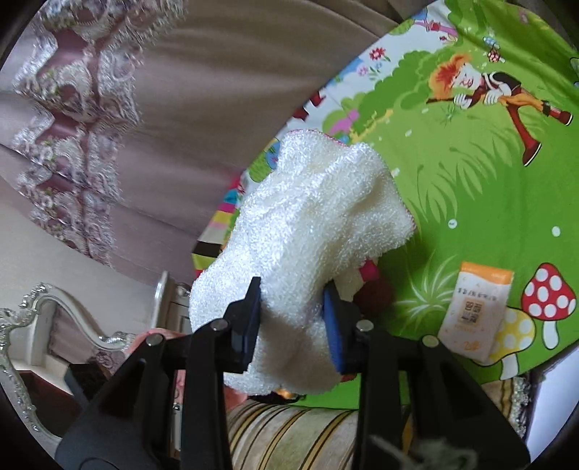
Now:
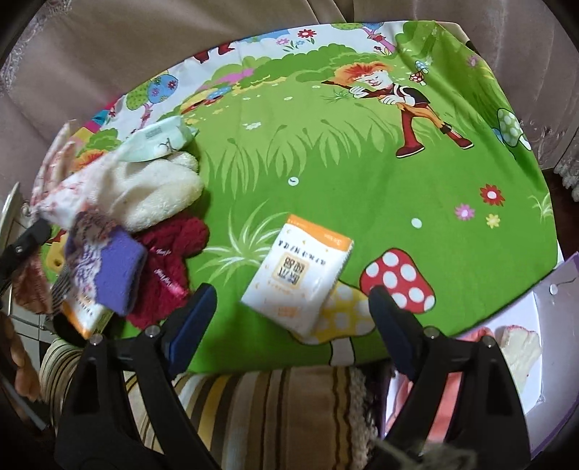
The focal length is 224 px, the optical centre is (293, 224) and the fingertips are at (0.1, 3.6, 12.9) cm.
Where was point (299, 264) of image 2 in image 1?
[477, 305]
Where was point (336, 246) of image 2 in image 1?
[501, 282]
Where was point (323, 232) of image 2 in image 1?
[491, 272]
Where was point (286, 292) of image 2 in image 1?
[470, 330]
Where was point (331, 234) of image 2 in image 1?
[497, 272]
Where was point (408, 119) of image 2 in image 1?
[515, 114]
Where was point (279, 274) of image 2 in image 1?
[463, 317]
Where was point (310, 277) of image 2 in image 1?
[486, 313]
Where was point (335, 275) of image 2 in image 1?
[504, 306]
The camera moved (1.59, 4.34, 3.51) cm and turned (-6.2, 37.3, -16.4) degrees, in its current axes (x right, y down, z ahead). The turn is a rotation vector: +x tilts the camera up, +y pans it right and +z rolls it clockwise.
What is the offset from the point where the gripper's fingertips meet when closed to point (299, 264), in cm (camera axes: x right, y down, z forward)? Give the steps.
Match in image 1: (477, 305)
Lens distortion: too large to triangulate
Depth ≈ 14.8 cm
Right of the camera = (x − centre x) × depth ÷ focal length = (299 − 293) × 14.8 ÷ 224 = 0.4 cm
Down from the camera = (y − centre y) × depth ÷ focal length = (264 − 224) × 14.8 ÷ 224 = 2.6 cm
Offset = (right, down, depth) − fingertips = (0.4, 2.6, 14.8) − (0.1, 3.6, 12.9) = (0.3, -1.0, 1.9) cm
Is that point where the fingertips would close? no
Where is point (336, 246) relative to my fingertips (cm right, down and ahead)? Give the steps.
Match in image 1: (501, 282)
Lens distortion: too large to triangulate
Depth ≈ 14.9 cm
Right of the camera = (x − centre x) × depth ÷ focal length = (336 − 293) × 14.9 ÷ 224 = 2.9 cm
Down from the camera = (y − centre y) × depth ÷ focal length = (246 − 224) × 14.9 ÷ 224 = 1.5 cm
Offset = (right, down, depth) − fingertips = (2.9, 1.5, 14.9) − (0.1, 3.6, 12.9) = (2.8, -2.1, 2.0) cm
Is that point where the fingertips would close? no
